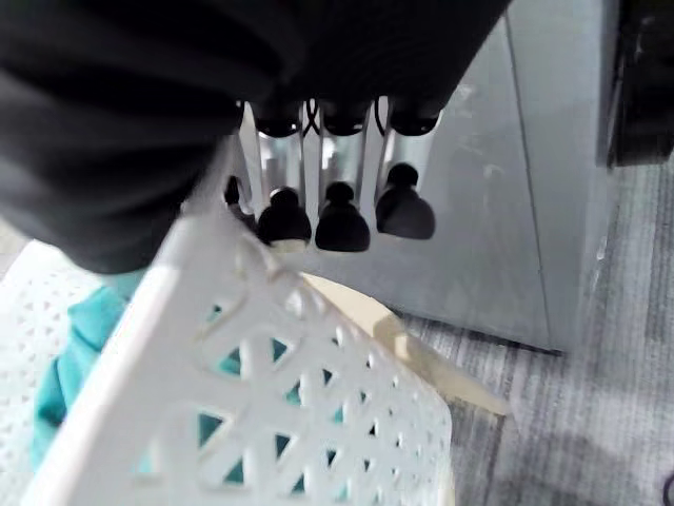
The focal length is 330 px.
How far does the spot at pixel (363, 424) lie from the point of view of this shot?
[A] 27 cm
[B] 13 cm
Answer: B
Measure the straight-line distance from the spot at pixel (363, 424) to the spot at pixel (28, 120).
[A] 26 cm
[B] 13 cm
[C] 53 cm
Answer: B
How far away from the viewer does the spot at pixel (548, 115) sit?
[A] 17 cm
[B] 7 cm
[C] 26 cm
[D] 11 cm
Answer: A
